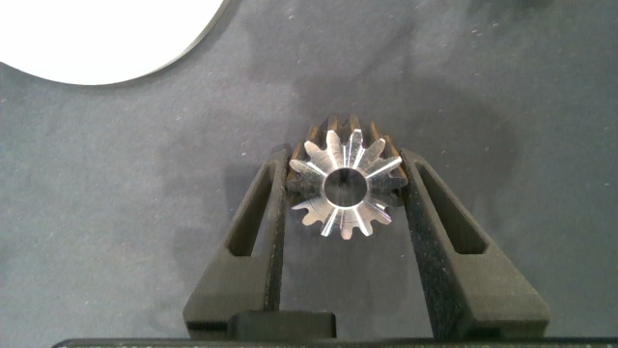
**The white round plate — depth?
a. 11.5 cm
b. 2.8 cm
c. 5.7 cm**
a

